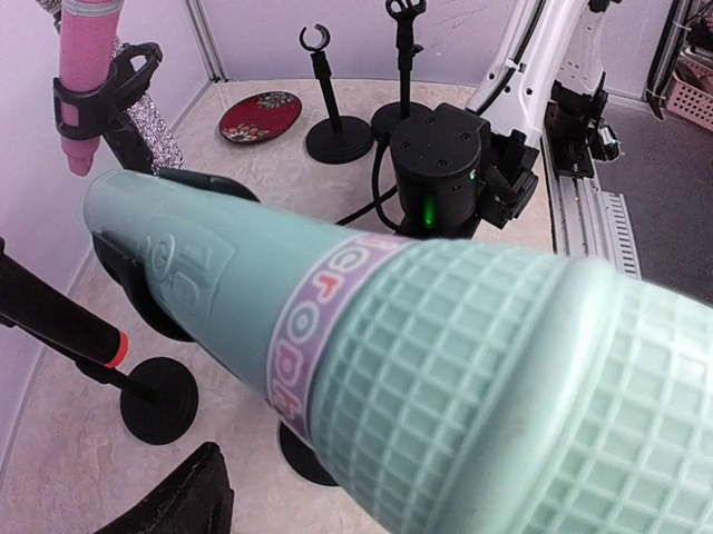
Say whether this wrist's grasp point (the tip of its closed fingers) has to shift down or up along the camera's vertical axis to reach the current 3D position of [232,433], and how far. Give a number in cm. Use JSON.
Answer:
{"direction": "down", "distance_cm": 13.3}

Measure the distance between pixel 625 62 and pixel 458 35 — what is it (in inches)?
14.39

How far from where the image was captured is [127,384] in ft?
1.17

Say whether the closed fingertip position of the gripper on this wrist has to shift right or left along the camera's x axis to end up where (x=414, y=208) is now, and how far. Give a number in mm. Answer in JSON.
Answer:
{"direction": "right", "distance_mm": 37}

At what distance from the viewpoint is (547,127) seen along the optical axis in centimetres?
61.3

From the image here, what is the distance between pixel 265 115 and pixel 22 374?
62.3cm

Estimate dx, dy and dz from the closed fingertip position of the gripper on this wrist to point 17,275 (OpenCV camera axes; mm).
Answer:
(-216, -46, 89)

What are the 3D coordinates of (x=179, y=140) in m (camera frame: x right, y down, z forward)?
(-0.351, -0.251, 0.697)

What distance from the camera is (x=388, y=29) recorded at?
70.8cm

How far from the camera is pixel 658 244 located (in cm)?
46.1

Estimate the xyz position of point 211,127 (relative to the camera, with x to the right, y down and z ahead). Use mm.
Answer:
(-288, -276, 706)

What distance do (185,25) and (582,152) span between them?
0.84 m

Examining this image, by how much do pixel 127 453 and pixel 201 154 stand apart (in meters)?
0.52

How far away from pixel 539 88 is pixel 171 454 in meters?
0.52

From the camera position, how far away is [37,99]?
1.356 feet

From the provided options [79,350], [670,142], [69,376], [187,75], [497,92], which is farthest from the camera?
[187,75]

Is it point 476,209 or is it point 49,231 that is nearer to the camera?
point 476,209

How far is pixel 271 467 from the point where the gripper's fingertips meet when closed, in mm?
334

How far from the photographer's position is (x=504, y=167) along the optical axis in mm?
294

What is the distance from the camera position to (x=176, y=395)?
1.342 feet

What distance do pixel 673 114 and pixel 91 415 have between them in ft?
3.89

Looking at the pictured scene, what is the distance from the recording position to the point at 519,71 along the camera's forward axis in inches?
10.34

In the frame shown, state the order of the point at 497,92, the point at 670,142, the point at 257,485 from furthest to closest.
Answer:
the point at 670,142 → the point at 257,485 → the point at 497,92

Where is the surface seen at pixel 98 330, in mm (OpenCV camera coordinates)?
(-194, 47, 248)

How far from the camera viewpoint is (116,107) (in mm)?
208

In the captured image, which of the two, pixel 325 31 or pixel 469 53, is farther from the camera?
pixel 469 53
